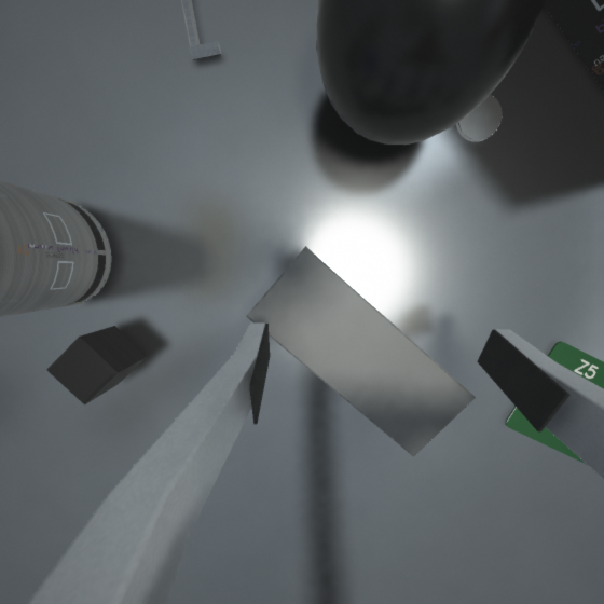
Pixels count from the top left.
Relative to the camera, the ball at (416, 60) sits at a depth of 2.6 inches.
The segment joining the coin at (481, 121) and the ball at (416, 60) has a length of 2.9 inches.
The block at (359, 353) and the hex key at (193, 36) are 6.2 inches apart.
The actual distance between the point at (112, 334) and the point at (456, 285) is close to 7.0 inches.
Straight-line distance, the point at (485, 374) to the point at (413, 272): 2.7 inches.
